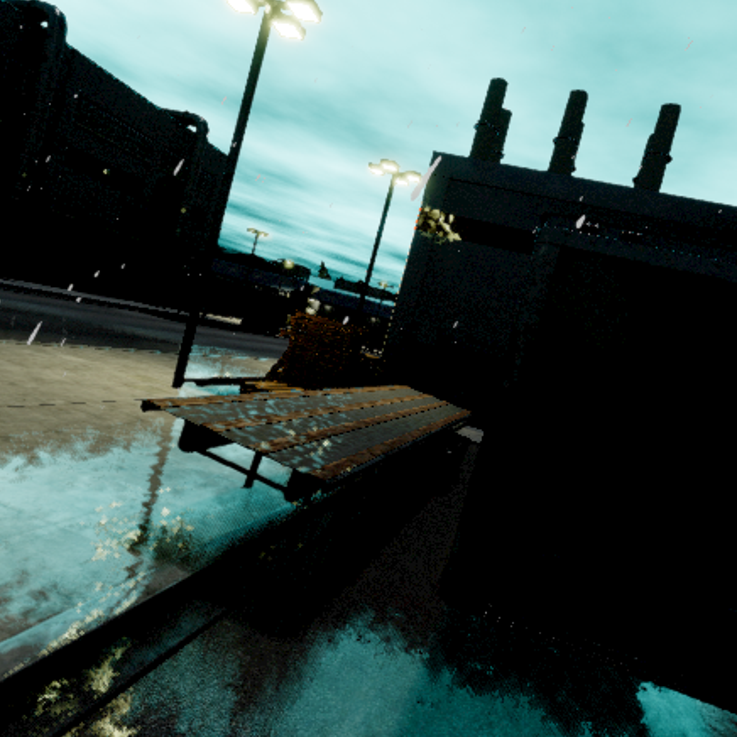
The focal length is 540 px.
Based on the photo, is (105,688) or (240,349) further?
(240,349)

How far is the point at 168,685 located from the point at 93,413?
7028 millimetres

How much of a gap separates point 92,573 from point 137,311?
37.7m

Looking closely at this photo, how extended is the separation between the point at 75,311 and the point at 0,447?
24.0 m

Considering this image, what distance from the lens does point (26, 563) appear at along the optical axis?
4.97 m

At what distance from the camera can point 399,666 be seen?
16.6ft

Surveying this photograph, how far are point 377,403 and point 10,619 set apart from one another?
6.95m

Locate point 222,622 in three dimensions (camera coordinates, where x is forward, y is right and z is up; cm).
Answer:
(517, -133, -236)

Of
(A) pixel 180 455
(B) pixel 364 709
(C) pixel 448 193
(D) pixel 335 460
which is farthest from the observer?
(C) pixel 448 193

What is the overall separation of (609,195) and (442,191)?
691 centimetres

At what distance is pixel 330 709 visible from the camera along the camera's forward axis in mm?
4328

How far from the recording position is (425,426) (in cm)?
967

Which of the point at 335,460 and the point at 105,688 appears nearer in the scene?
the point at 105,688

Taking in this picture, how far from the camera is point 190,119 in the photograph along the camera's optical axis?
46.1 meters

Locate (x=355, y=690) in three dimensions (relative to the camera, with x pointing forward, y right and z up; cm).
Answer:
(461, -9, -272)

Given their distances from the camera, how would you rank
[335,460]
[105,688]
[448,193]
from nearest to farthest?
1. [105,688]
2. [335,460]
3. [448,193]

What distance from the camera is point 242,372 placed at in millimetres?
20271

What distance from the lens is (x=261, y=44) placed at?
1354 centimetres

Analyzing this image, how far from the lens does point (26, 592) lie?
457cm

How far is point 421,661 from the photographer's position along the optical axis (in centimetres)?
522

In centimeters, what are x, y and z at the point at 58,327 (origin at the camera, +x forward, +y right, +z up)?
(2194, -1171, 159)

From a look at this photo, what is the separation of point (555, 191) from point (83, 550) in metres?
21.3

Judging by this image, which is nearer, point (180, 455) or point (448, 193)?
point (180, 455)
